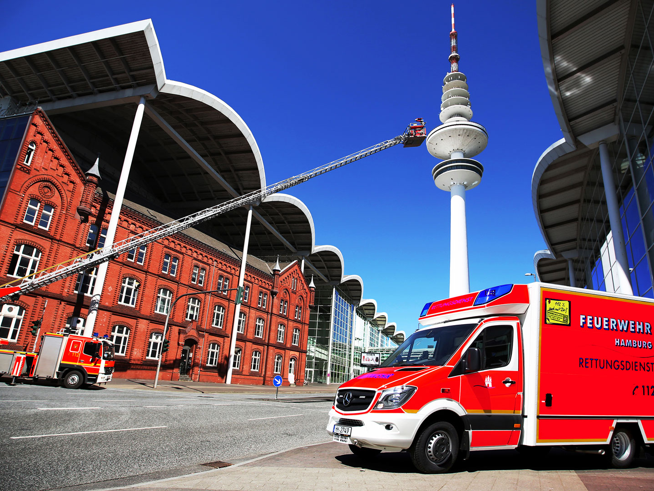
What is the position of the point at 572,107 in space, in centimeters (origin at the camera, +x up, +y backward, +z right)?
(698, -2206, 1246)

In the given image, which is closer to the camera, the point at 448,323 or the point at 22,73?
the point at 448,323

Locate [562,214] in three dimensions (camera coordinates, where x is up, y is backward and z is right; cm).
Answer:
(232, -3309, 1791)

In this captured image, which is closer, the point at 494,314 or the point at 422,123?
the point at 494,314

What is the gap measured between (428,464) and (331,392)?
37181 mm

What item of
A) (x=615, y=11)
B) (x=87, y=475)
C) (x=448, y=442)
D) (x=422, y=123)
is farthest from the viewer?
(x=422, y=123)

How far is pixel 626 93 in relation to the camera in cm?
1998

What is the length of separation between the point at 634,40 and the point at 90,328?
3013 cm

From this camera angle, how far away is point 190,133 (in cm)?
3587

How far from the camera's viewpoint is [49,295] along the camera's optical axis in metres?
25.4

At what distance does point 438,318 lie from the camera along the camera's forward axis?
27.3 ft

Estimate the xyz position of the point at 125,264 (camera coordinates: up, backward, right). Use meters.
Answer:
(-1.33, -30.31, -13.76)

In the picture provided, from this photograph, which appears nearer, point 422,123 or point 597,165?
point 597,165

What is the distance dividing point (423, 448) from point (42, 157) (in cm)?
2786

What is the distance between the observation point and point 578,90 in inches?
833

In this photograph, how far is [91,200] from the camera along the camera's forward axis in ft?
92.7

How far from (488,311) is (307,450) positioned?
4084mm

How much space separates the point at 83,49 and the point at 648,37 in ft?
95.1

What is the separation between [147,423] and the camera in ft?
32.2

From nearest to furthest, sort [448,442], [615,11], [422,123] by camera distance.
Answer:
[448,442] < [615,11] < [422,123]

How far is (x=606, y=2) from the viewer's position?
17151mm

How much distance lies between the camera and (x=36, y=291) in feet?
81.1

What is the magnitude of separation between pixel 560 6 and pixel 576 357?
16.5 meters
